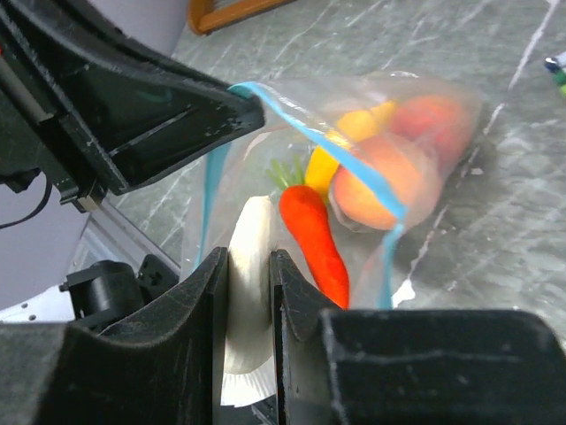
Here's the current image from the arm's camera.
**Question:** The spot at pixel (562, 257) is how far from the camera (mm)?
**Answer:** 301 mm

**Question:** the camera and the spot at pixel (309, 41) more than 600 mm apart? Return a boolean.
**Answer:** false

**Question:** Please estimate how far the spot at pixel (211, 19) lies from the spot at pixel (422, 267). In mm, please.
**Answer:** 453 mm

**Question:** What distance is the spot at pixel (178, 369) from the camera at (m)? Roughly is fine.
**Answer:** 0.06 m

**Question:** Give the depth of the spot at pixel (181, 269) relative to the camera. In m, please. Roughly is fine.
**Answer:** 0.52 m

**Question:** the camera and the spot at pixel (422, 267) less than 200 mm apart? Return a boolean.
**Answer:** false

